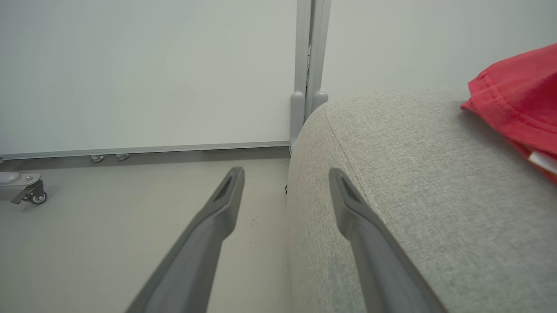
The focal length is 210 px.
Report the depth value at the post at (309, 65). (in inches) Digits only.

22.3

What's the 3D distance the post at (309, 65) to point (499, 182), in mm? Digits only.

515

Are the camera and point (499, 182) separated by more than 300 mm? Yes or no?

no

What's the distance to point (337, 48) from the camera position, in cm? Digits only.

54.0

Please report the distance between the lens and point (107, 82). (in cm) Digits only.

54.0

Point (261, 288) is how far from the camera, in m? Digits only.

0.403

